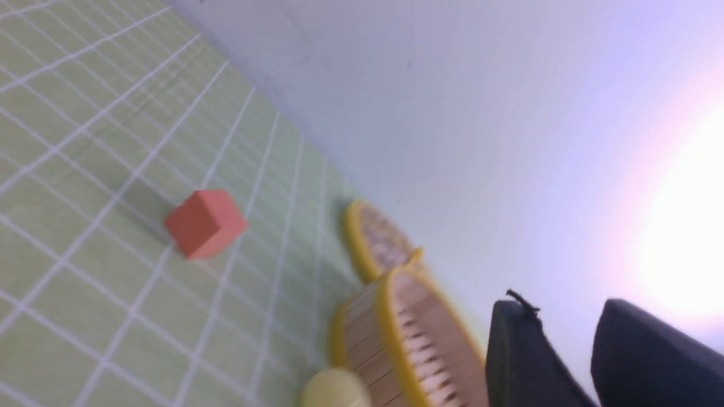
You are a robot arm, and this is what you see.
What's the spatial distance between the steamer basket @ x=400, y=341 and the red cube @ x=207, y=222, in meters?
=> 0.172 m
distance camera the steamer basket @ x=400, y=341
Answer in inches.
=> 15.7 in
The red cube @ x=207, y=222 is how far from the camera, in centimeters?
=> 35.0 cm
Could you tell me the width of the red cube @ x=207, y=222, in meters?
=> 0.050 m
